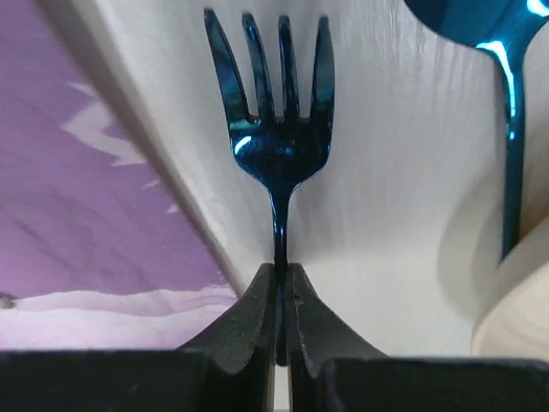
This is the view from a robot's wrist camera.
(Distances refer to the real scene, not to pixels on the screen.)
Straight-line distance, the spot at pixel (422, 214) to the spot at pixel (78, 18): 10.4 cm.
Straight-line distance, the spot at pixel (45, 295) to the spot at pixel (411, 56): 16.2 cm.
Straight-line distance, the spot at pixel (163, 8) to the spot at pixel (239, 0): 1.5 cm.
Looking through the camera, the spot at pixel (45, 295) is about 16.9 cm away.
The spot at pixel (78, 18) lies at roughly 8.3 cm from the camera.
